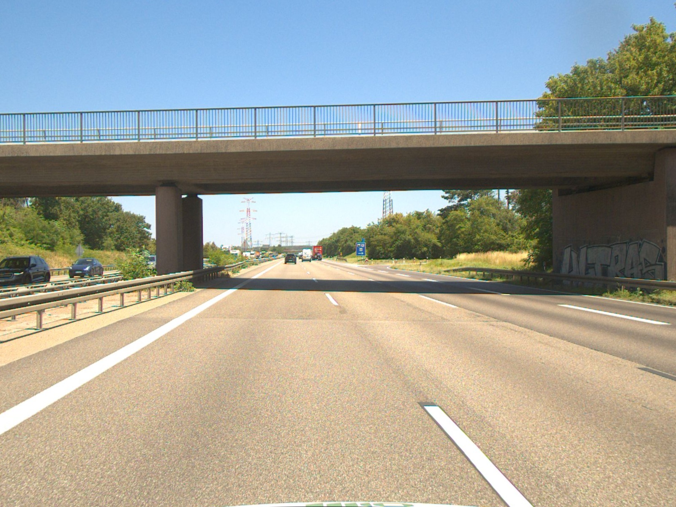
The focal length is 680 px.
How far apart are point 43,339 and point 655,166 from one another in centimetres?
2586

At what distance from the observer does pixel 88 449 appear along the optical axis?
17.3 ft

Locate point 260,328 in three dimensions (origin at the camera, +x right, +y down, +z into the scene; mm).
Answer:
(-1651, 1509, 14456)

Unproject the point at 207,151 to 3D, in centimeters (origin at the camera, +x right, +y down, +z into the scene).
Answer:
(-548, -410, 2854)

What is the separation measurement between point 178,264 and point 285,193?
33.2 ft

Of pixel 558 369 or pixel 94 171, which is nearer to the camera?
pixel 558 369

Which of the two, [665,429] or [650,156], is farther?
[650,156]

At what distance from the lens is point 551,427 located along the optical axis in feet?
20.8

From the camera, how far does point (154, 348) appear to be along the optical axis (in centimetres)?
1106

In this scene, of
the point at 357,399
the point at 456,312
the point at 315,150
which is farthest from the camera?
the point at 315,150

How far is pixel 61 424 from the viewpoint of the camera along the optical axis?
241 inches

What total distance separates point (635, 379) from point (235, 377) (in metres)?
5.20

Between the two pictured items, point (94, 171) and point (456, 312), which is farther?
point (94, 171)

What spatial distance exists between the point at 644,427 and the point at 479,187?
32.0 m

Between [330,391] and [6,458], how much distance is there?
3.51 m

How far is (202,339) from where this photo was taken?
12191 millimetres

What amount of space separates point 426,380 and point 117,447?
13.9 ft

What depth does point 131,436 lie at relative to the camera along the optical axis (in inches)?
222

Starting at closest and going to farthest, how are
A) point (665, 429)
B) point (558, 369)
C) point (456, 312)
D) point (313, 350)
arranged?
point (665, 429)
point (558, 369)
point (313, 350)
point (456, 312)

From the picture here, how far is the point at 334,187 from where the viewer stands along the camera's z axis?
124ft

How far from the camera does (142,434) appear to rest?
5.74 m

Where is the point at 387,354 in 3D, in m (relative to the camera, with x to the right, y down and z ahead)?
(0.78, 1.51, 10.72)

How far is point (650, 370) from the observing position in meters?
9.70
